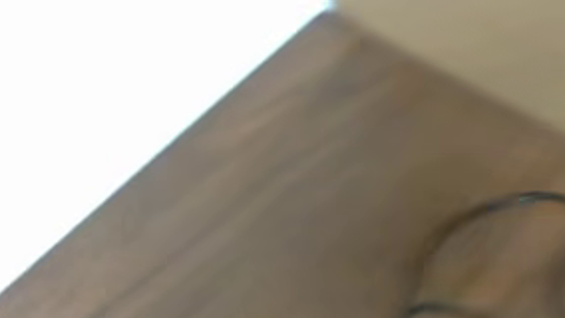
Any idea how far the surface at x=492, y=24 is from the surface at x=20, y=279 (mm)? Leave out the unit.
429

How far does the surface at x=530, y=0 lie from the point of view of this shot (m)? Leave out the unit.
0.404

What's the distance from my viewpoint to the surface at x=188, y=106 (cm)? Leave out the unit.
61.2

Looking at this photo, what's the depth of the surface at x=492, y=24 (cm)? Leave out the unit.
45.4

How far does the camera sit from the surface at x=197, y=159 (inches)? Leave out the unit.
23.1

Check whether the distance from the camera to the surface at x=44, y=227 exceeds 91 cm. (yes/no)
No.

